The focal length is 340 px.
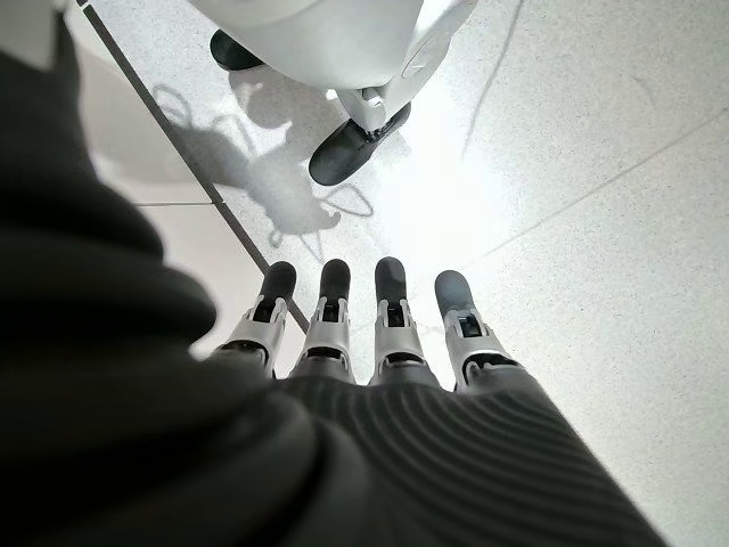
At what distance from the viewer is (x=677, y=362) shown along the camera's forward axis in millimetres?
571

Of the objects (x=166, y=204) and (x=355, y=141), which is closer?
(x=166, y=204)

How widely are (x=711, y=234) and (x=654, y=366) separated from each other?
232 mm

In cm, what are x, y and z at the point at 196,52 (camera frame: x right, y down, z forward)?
(-22.1, -35.5, 54.4)

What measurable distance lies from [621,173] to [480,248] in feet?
0.773

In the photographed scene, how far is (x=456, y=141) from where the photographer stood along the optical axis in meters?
0.539

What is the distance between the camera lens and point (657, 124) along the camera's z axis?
1.653 ft

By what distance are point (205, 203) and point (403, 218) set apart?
1.016 ft

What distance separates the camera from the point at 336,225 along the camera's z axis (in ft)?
1.905

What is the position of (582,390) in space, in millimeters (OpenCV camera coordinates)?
(435, 203, 597)

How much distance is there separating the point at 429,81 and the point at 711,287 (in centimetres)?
56.8

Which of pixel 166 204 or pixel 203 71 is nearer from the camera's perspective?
pixel 166 204

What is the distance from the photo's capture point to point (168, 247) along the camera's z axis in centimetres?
33.2

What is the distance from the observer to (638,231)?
54.0 cm

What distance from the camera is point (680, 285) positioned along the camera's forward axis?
0.548 metres

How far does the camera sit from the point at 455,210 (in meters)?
0.560

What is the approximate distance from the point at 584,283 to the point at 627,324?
4.08 inches

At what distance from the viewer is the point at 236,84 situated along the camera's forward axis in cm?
54.8

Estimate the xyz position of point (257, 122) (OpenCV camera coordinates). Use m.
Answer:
(-0.126, -0.249, 0.557)

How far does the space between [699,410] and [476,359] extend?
2.655 feet
